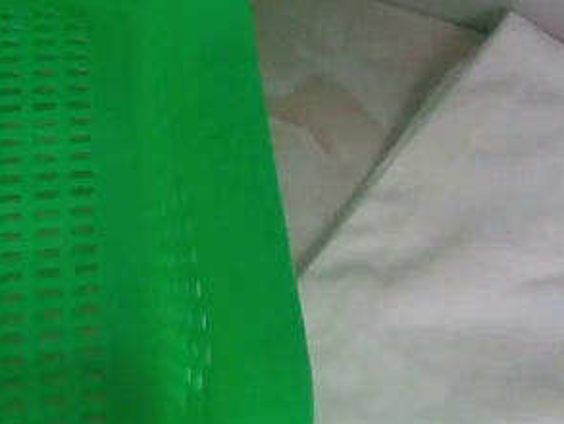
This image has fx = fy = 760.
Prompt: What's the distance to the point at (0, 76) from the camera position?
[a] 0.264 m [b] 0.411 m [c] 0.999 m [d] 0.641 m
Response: a

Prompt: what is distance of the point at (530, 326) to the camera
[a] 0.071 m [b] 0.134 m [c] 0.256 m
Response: c

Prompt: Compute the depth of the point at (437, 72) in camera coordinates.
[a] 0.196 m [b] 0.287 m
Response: b

